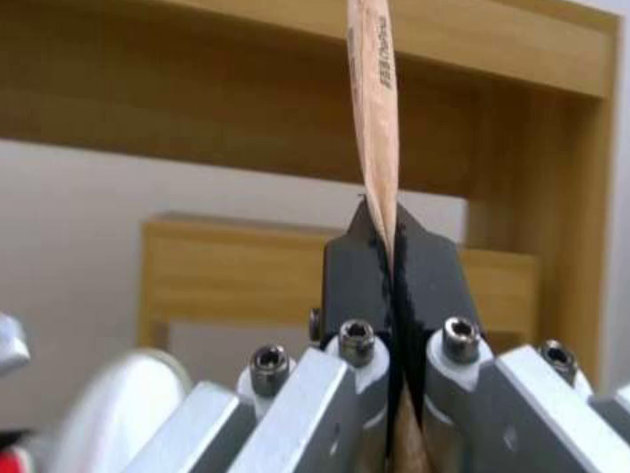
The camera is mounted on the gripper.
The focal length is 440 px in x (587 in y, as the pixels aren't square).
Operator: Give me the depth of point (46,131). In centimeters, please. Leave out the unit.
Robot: 82.7
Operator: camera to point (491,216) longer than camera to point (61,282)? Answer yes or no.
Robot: No.
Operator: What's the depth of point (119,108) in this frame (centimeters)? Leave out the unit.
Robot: 84.8
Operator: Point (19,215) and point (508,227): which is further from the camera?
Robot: point (19,215)
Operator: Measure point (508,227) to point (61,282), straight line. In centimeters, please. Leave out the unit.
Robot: 103.6
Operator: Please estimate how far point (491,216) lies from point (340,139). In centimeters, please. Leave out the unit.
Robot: 34.9
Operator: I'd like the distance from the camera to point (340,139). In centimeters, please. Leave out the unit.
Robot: 93.9
